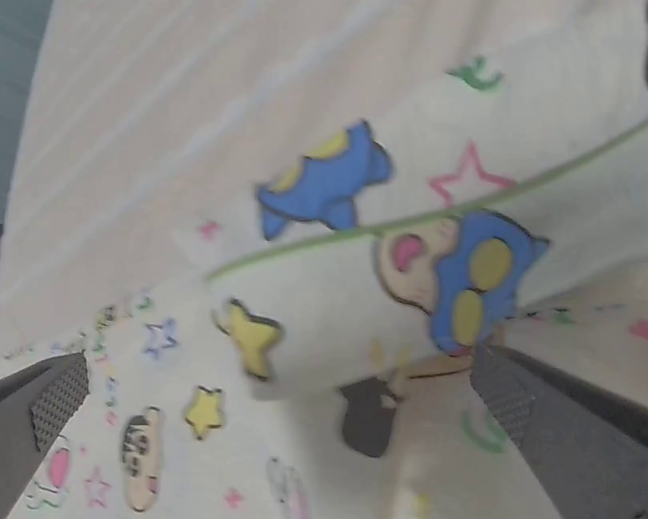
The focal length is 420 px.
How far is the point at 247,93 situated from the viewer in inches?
8.30

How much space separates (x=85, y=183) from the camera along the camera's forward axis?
11.94 inches

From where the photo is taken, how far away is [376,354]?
11.2cm

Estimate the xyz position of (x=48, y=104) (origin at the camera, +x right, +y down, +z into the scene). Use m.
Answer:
(-0.355, -0.185, 0.436)

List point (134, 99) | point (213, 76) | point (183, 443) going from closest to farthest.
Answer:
1. point (183, 443)
2. point (213, 76)
3. point (134, 99)

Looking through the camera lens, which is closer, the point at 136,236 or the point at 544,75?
the point at 544,75

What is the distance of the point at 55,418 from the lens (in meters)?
0.078

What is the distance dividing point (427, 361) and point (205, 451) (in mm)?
104

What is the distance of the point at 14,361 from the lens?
294 millimetres

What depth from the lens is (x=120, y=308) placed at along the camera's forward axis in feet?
0.746

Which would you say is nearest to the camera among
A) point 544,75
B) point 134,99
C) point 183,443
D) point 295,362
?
point 544,75

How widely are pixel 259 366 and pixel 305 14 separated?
0.595ft

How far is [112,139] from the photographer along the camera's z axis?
0.294 meters

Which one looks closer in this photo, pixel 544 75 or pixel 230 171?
pixel 544 75

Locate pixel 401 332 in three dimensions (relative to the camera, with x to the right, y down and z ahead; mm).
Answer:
(20, 19, 109)

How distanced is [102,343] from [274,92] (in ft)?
0.586

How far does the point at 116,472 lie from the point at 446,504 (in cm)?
17.0

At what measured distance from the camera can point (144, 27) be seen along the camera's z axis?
31.8 centimetres

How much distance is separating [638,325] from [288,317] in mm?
95

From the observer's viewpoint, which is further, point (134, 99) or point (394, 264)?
point (134, 99)

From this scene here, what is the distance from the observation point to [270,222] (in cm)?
11.7

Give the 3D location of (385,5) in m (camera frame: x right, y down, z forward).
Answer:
(0.032, -0.116, 0.170)

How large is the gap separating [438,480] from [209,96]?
8.76 inches
